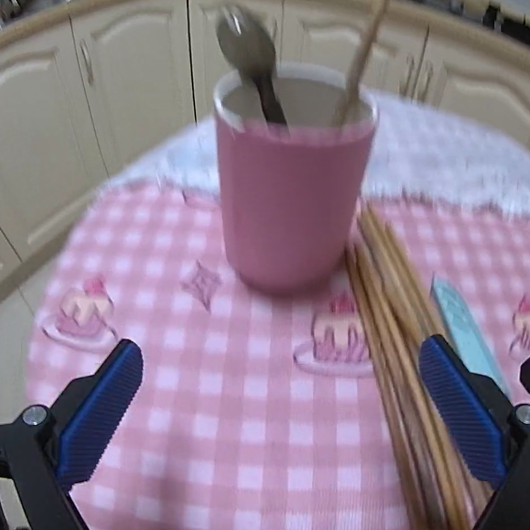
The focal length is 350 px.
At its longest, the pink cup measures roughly 13 cm.
